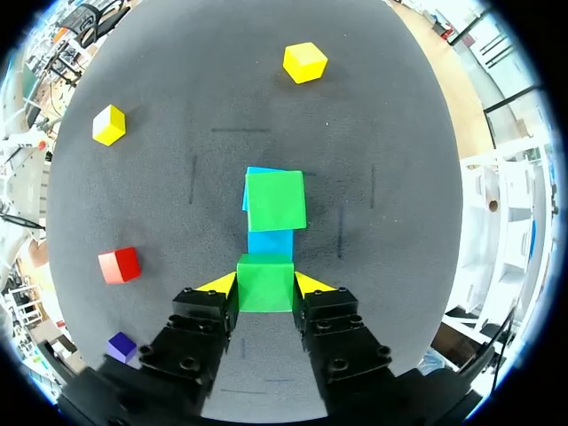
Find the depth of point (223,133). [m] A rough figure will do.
~0.15 m
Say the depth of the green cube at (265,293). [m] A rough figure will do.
~0.09 m
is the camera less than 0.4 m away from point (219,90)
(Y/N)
Y
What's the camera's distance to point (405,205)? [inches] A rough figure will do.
~6 in
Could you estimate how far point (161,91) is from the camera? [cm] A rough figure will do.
~15 cm
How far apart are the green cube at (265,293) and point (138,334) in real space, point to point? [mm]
~197 mm
